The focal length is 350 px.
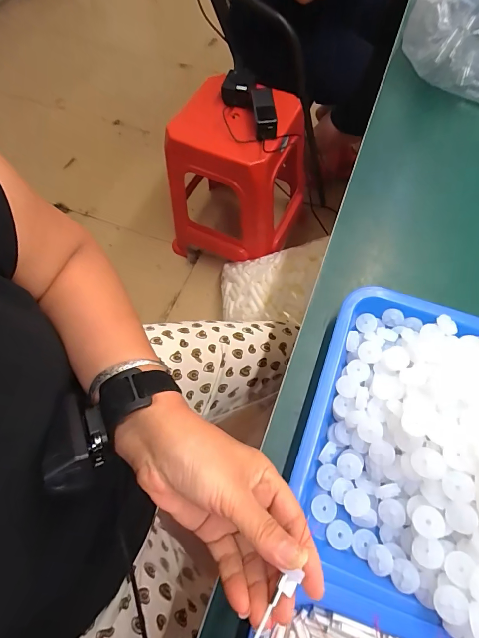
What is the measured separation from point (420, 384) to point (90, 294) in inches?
11.52

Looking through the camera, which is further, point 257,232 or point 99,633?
point 257,232

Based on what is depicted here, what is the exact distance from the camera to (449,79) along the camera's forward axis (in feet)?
1.817

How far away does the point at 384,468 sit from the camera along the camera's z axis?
293mm

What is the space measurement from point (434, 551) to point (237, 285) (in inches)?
34.00

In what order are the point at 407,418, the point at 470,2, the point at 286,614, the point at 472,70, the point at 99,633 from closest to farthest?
the point at 286,614 < the point at 407,418 < the point at 99,633 < the point at 470,2 < the point at 472,70

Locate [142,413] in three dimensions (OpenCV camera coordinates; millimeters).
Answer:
(-67, 66, 251)

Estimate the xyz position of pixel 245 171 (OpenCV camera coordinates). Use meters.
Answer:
(0.019, -0.383, 0.906)

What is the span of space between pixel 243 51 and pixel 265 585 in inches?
53.87

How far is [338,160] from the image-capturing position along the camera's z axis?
1.239m

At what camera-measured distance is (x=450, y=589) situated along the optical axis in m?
0.241

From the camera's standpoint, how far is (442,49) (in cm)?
51.6

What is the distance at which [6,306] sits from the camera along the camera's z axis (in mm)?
247

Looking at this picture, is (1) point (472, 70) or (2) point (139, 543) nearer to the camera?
(2) point (139, 543)

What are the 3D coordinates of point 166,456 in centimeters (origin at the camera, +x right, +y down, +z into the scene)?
(-4.8, 9.0, 23.8)

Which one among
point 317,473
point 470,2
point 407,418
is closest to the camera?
point 407,418

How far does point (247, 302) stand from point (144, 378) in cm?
75.4

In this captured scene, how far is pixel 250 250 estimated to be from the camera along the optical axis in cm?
113.4

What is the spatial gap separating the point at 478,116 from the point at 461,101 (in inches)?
1.75

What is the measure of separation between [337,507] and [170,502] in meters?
0.150

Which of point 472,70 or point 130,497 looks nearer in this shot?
point 130,497

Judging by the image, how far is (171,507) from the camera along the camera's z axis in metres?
0.247

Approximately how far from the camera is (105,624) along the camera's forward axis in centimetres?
40.9
